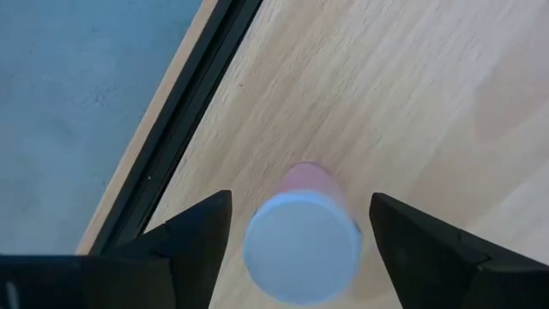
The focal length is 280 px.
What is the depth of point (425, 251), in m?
0.07
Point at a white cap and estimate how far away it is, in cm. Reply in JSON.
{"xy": [302, 245], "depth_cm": 6.4}
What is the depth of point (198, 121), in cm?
12.8
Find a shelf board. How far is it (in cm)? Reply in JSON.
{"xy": [387, 102], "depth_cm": 11.5}
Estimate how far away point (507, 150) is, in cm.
11.2
